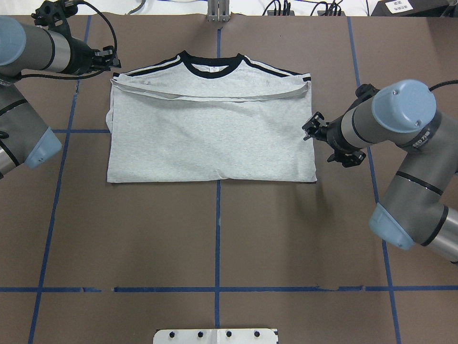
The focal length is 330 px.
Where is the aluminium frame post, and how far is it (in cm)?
(218, 10), 99.1 cm
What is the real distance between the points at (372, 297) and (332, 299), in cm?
9.0
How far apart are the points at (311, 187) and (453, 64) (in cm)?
59.0
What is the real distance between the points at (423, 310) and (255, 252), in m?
0.394
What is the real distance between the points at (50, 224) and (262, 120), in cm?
59.5
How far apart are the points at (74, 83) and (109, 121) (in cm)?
17.6
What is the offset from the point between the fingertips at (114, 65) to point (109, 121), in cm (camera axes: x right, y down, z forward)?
-3.5, 12.9, 6.3
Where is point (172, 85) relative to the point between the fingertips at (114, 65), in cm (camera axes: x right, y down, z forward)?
12.5, 2.2, 11.0
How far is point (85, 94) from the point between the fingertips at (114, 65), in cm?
17.0
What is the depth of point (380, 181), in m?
0.855
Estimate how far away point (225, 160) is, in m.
0.858
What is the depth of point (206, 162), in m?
0.843
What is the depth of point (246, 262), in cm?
78.2
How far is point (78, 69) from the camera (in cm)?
67.4
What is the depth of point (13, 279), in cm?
75.9
